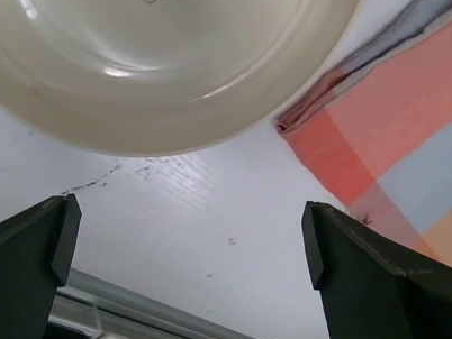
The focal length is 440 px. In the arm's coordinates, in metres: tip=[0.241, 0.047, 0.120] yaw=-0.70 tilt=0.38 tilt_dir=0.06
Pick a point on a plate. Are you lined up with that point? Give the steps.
Plate: at (136, 20)
Spot straight below the gripper: (138, 75)
Offset right in the picture ~ 0.001 m
Offset up in the picture ~ 0.030 m
Picture right, in the arm's axes = (cos(yaw), sin(yaw)) = (cos(-0.70), sin(-0.70)) = (0.765, -0.644)
Picture up, in the arm's axes = (-sin(yaw), cos(yaw)) = (0.644, 0.765)
Move = offset right * picture right + offset up * picture up = 0.001 * (0.765, -0.644) + 0.030 * (0.644, 0.765) = (0.020, 0.022) m
New position = tip + move = (0.241, 0.047) + (0.020, 0.022) = (0.261, 0.069) m
Length of the move = sqrt(0.020**2 + 0.022**2) = 0.030 m
Lined up (within 0.02 m)? 0.030 >= 0.02, so no
